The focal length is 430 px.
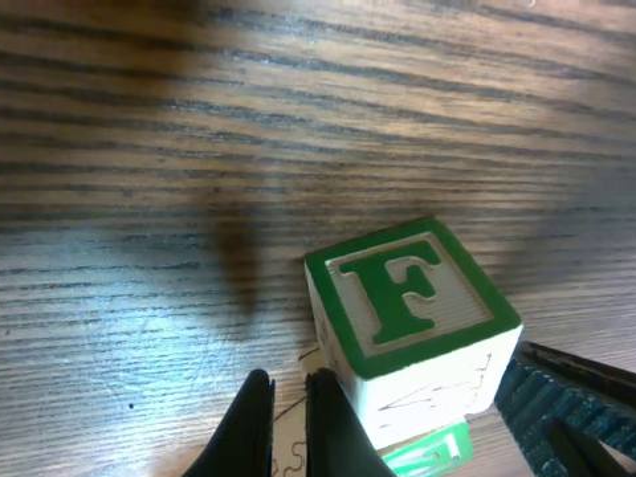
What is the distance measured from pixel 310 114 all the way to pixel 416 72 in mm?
18

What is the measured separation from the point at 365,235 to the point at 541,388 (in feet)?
0.19

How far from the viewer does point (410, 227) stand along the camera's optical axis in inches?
3.55

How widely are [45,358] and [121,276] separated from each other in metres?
0.03

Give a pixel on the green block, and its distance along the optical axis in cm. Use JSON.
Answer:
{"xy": [408, 318], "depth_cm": 7.6}

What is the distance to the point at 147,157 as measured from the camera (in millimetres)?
63

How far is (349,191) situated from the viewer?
81 mm

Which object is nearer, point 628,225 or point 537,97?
point 537,97

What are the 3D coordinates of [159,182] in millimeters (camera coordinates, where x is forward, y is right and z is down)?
(66, -25, -9)

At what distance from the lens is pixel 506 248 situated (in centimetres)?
10.9

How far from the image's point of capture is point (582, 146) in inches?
3.67

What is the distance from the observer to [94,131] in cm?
5.8

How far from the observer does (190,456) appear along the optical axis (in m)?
0.13

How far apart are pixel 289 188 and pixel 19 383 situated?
71mm

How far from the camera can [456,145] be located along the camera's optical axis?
8.2 cm

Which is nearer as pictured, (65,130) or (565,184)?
(65,130)

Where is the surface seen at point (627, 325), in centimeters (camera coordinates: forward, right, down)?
(16.7, 11.4, 3.2)

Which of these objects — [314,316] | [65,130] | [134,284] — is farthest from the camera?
[314,316]
